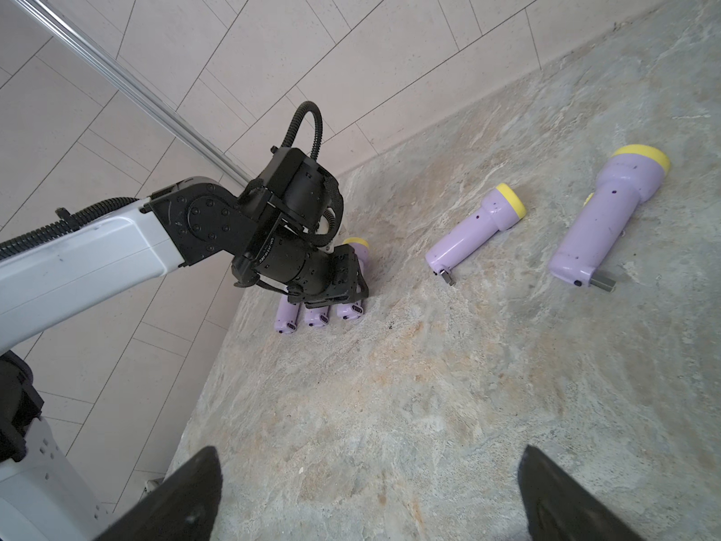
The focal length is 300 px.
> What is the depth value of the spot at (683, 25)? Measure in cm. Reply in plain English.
The spot at (683, 25) sits 34.4 cm from the camera.
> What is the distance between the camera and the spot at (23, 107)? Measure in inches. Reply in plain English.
Relative to the camera, the spot at (23, 107) sits at a depth of 24.1 in.
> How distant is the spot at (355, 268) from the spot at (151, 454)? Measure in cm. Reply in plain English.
From the spot at (151, 454) to the spot at (355, 268) it is 66.8 cm.
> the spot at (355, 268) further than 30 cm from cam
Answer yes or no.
Yes.
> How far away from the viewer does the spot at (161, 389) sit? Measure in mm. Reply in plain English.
From where the picture was taken, the spot at (161, 389) is about 709 mm away.
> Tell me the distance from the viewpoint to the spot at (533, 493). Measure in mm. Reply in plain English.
Looking through the camera, the spot at (533, 493) is about 80 mm away.
